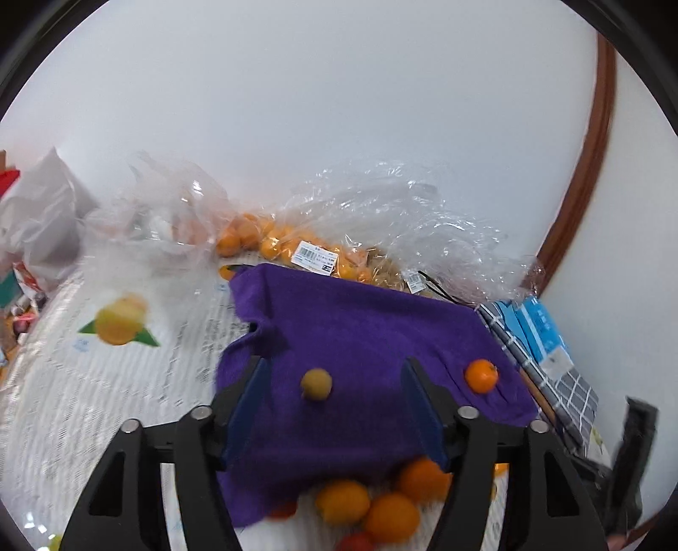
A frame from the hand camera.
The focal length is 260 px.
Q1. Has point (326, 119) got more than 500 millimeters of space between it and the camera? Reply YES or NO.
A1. NO

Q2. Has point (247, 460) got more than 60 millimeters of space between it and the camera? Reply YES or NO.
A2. YES

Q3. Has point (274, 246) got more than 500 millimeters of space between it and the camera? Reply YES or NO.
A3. NO

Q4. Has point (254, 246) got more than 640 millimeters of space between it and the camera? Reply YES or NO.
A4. NO

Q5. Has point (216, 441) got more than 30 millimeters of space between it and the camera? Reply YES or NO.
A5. YES

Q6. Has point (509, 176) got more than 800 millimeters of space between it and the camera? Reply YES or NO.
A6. NO

